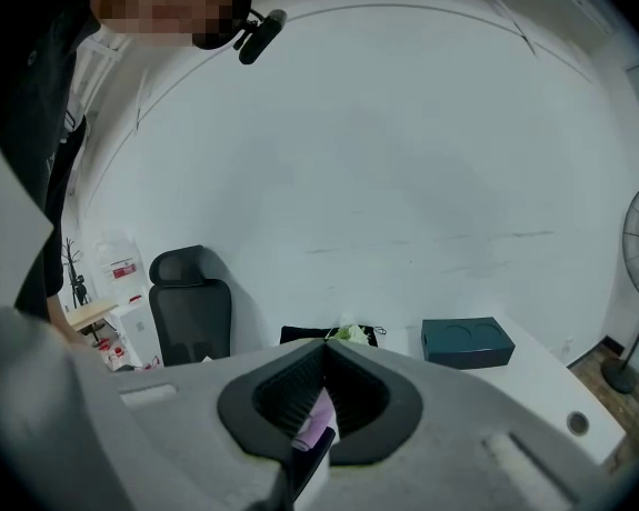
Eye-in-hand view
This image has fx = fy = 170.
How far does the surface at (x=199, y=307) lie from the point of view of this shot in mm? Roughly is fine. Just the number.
603
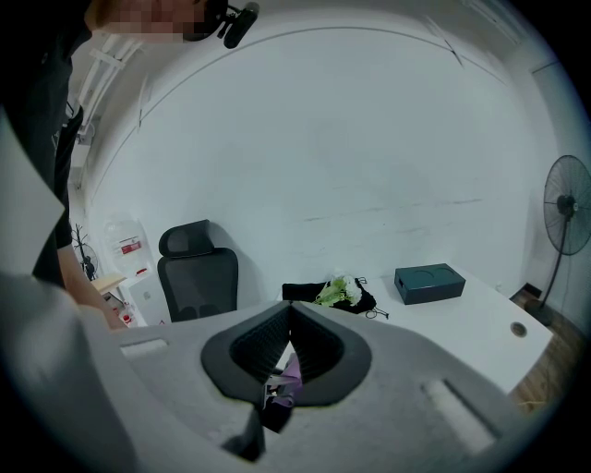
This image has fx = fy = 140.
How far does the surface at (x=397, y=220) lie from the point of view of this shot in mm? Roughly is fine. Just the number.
498
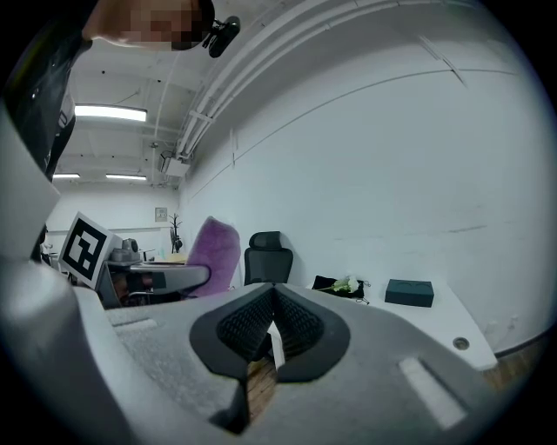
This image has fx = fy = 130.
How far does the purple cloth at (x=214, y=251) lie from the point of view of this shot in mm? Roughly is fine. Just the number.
173
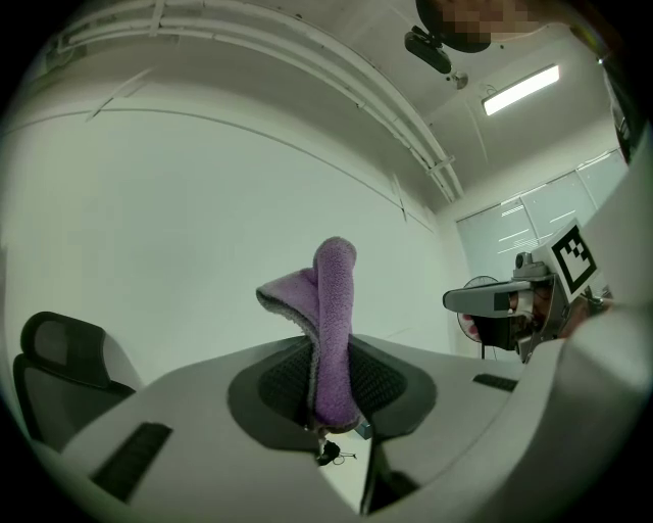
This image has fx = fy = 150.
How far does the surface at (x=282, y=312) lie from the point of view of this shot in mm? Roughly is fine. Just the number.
107
